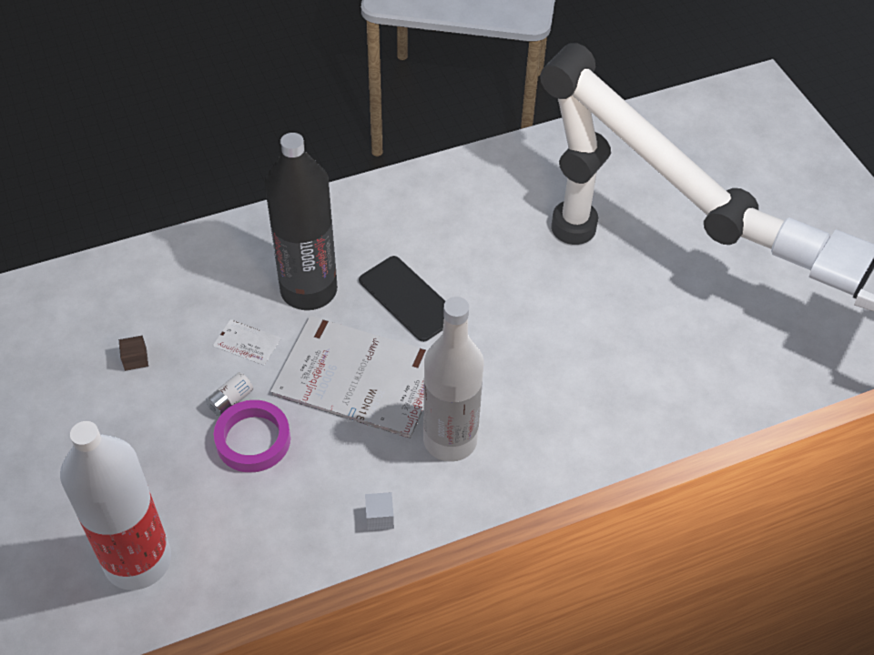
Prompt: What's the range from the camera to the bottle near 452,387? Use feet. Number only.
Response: 4.9

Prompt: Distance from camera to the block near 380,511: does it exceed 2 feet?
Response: Yes.

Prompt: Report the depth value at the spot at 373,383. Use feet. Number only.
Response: 5.6

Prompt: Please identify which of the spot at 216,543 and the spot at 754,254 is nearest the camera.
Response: spot at 216,543

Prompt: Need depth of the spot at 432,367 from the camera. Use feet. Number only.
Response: 4.9

